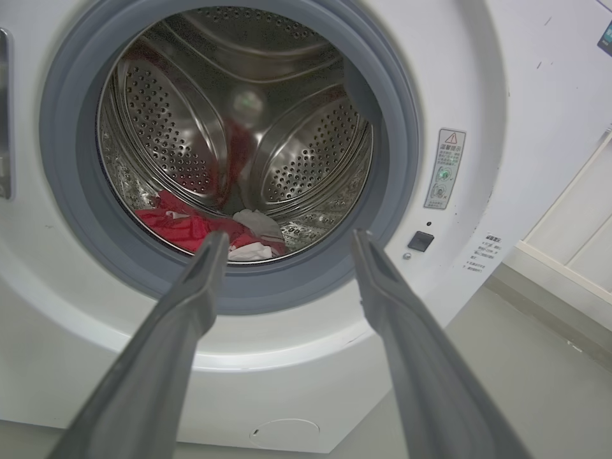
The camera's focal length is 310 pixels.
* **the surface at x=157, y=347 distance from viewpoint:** 7 cm
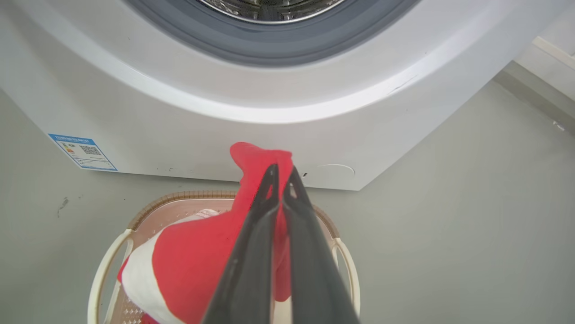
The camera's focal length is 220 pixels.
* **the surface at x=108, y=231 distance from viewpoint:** 41 cm
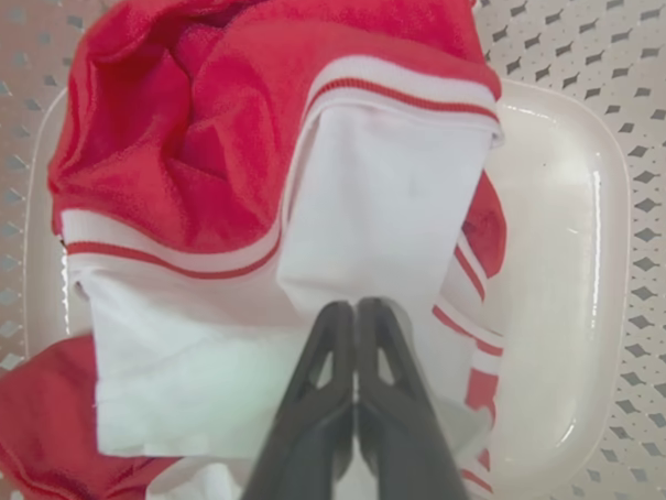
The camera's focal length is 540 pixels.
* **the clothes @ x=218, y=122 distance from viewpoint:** 20 cm
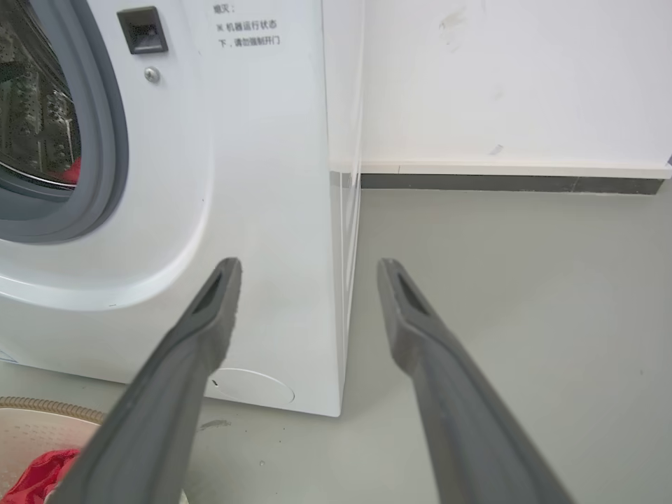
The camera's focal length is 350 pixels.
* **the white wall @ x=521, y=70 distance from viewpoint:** 68 cm
